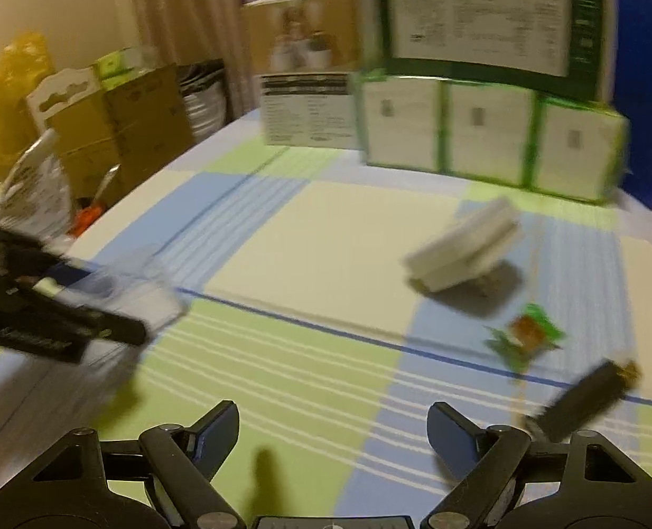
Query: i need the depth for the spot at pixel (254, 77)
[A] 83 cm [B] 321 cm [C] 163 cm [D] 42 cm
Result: D
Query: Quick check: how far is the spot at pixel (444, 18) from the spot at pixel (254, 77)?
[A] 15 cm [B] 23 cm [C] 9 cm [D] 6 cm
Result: B
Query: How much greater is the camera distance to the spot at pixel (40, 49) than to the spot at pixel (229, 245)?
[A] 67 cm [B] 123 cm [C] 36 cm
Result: A
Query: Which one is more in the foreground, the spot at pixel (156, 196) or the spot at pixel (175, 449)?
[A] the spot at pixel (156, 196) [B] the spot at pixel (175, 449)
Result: B
